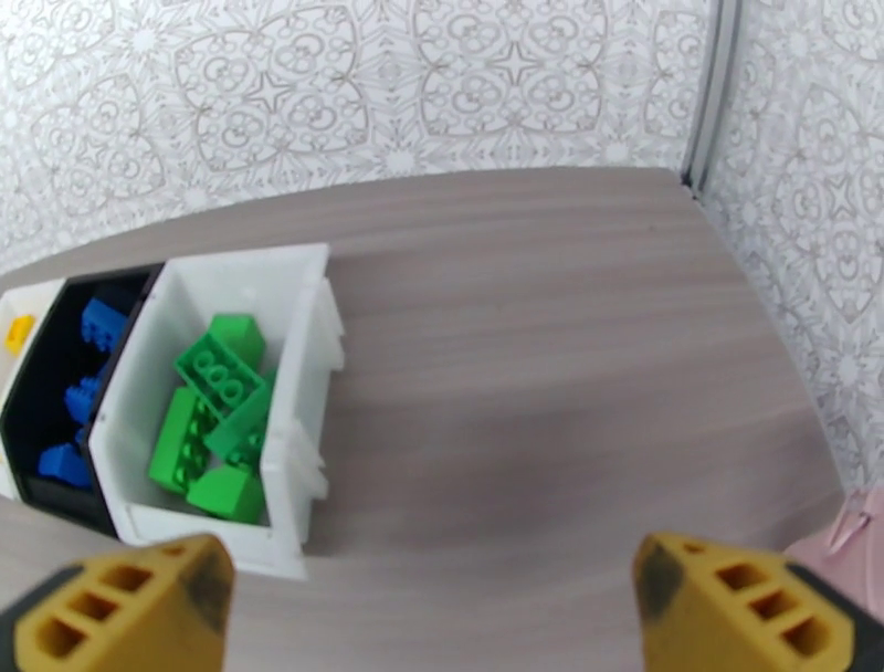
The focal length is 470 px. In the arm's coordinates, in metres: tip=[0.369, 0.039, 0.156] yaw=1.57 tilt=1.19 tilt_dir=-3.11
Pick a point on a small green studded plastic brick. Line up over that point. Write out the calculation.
Small green studded plastic brick: at (179, 460)
Where the gripper would land: (471, 623)
Gap right in the image ≈ -0.160 m
Gap up in the image ≈ 0.076 m
Image right, in the arm's axes = (cos(yaw), sin(yaw)) = (cos(1.57), sin(1.57)) = (0.001, 1.000)
Image up, in the arm's axes = (-sin(yaw), cos(yaw)) = (-1.000, 0.001)
Move = gap right · image right + gap up · image up = -0.160 · (0.001, 1.000) + 0.076 · (-1.000, 0.001) = (-0.076, -0.160) m
New position = tip + move = (0.369, 0.039) + (-0.076, -0.160) = (0.293, -0.121) m
Length of the move = √((-0.076)² + (-0.160)²) = 0.177 m
Lined up already (within 0.02 m)? 0.177 ≥ 0.02, so no
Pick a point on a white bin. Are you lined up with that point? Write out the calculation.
White bin: at (277, 285)
Where the gripper would land: (471, 623)
Gap right in the image ≈ -0.109 m
Gap up in the image ≈ 0.186 m
Image right, in the arm's axes = (cos(yaw), sin(yaw)) = (cos(1.57), sin(1.57)) = (0.001, 1.000)
Image up, in the arm's axes = (-sin(yaw), cos(yaw)) = (-1.000, 0.001)
Move = gap right · image right + gap up · image up = -0.109 · (0.001, 1.000) + 0.186 · (-1.000, 0.001) = (-0.186, -0.109) m
New position = tip + move = (0.369, 0.039) + (-0.186, -0.109) = (0.183, -0.070) m
Length of the move = √((-0.186)² + (-0.109)²) = 0.216 m
Lined up (within 0.02 m)? 0.216 ≥ 0.02, so no
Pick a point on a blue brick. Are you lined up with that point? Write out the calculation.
Blue brick: at (60, 460)
Where the gripper would land: (471, 623)
Gap right in the image ≈ -0.245 m
Gap up in the image ≈ 0.055 m
Image right, in the arm's axes = (cos(yaw), sin(yaw)) = (cos(1.57), sin(1.57)) = (0.001, 1.000)
Image up, in the arm's axes = (-sin(yaw), cos(yaw)) = (-1.000, 0.001)
Move = gap right · image right + gap up · image up = -0.245 · (0.001, 1.000) + 0.055 · (-1.000, 0.001) = (-0.055, -0.245) m
New position = tip + move = (0.369, 0.039) + (-0.055, -0.245) = (0.314, -0.206) m
Length of the move = √((-0.055)² + (-0.245)²) = 0.251 m
Lined up (within 0.02 m)? 0.251 ≥ 0.02, so no
